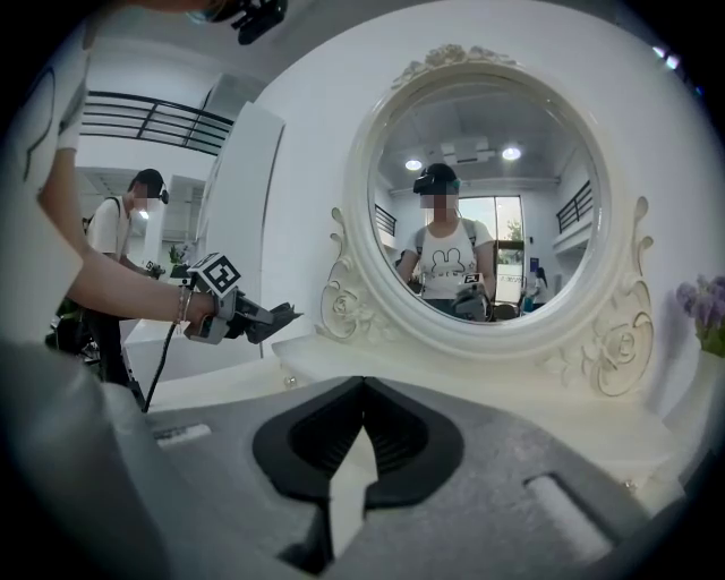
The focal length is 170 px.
Query: the depth at pixel <347, 382>?
a: 0.044 metres
b: 0.093 metres
Result: b
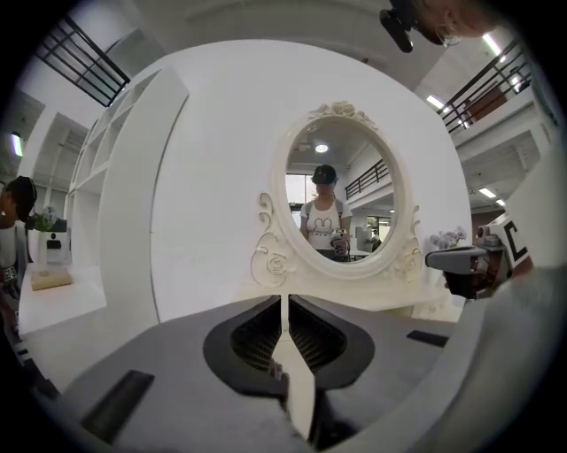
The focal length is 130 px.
Query: the depth at pixel <304, 152>?
a: 0.488 metres
b: 0.822 metres
Result: a
